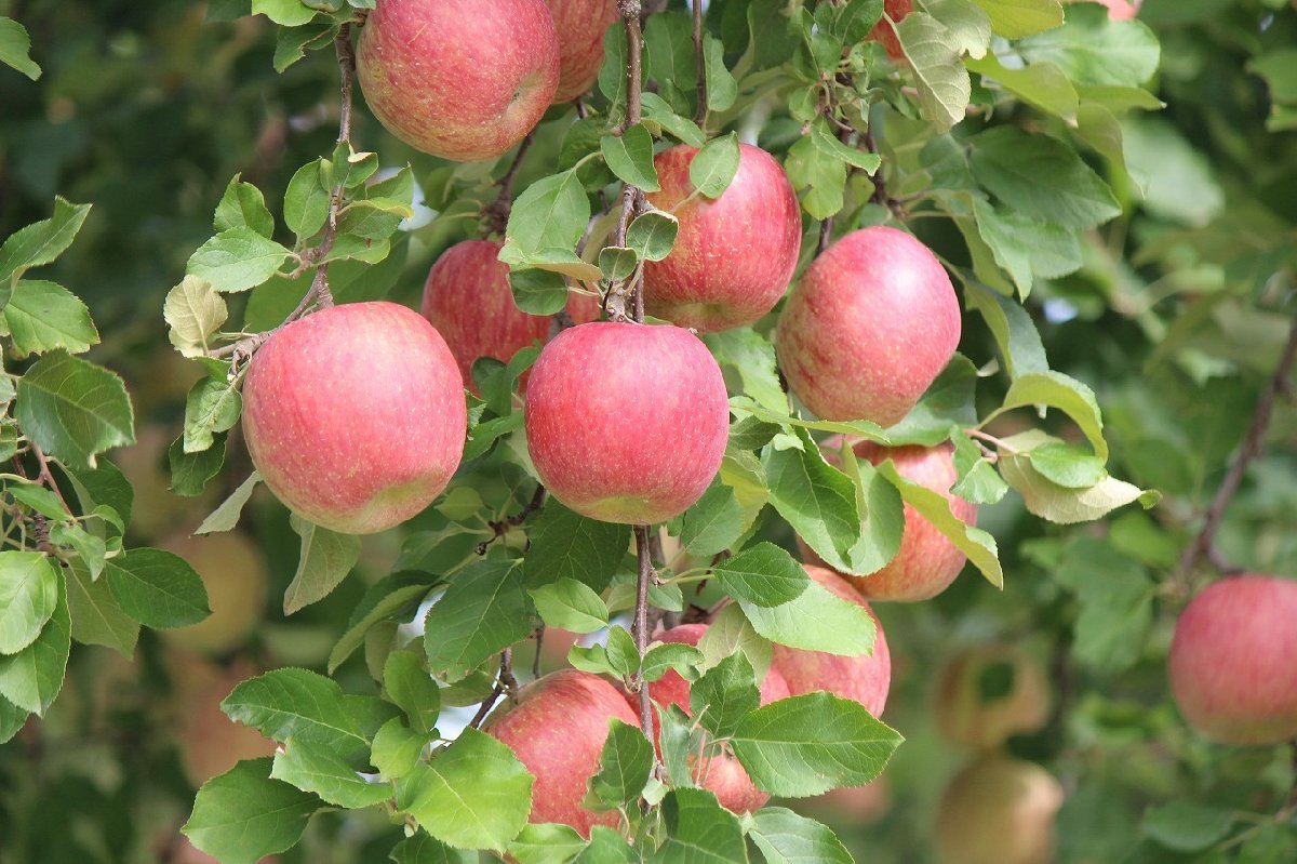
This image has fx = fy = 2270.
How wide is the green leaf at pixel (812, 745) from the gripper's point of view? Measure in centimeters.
~3.8 centimeters

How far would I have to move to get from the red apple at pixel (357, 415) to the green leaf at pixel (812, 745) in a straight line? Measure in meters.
~0.209 meters

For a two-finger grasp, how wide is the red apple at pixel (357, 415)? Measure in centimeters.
~8.1 centimeters

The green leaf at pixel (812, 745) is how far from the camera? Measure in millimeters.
~849 millimeters

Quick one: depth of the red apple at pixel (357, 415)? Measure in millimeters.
~829 millimeters

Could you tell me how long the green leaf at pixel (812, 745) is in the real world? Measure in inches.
~2.4 inches

